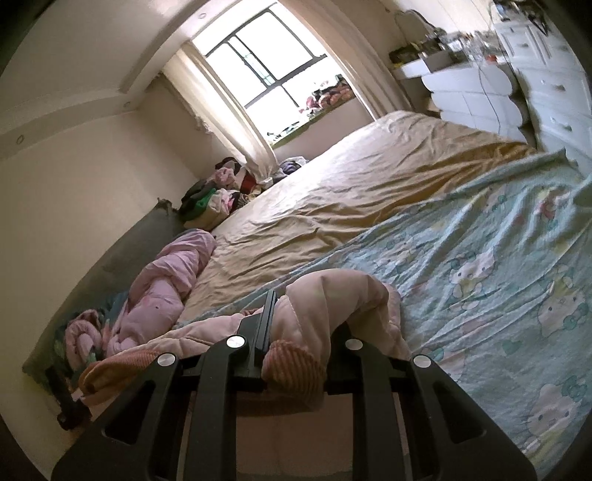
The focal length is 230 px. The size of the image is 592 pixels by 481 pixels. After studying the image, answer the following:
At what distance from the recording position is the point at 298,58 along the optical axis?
251.0 cm

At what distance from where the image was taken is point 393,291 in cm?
33.5

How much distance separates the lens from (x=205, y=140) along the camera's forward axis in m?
2.663

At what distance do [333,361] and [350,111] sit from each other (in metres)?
2.845

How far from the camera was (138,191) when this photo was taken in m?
2.078

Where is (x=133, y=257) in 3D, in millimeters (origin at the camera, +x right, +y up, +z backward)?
(-1357, -120, -1558)

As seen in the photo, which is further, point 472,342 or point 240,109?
point 240,109

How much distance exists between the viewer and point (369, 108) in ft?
7.006

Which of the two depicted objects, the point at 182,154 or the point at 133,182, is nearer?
the point at 133,182

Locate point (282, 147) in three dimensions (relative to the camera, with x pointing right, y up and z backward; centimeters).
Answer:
(-15.5, 119.1, -266.8)

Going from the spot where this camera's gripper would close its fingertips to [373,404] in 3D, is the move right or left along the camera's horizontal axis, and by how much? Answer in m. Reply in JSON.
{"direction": "right", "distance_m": 0.020}

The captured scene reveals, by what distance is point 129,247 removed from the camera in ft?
5.224

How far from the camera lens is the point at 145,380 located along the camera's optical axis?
0.163 ft

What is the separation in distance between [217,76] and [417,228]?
9.216ft

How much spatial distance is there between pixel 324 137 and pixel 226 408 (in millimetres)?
2854

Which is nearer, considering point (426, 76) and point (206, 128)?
point (426, 76)

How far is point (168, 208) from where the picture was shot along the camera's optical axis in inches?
82.61

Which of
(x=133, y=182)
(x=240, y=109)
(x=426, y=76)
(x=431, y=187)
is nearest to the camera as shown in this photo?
(x=431, y=187)

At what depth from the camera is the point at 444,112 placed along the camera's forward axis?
148.4 cm

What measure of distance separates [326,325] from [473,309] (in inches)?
11.78

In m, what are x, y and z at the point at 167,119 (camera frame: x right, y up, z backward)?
(-1.819, 1.767, -2.517)

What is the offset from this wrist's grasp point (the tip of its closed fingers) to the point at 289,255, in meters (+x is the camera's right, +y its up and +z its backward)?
(-0.018, -0.003, -0.623)

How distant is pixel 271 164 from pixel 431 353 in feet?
8.620

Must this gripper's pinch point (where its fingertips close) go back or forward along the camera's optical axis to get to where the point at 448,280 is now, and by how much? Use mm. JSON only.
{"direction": "forward", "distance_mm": 177}

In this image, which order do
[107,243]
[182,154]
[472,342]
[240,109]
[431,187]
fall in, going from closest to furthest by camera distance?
[472,342] < [431,187] < [107,243] < [240,109] < [182,154]

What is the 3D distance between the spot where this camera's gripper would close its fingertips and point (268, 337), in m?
0.049

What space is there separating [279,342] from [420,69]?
2.274 metres
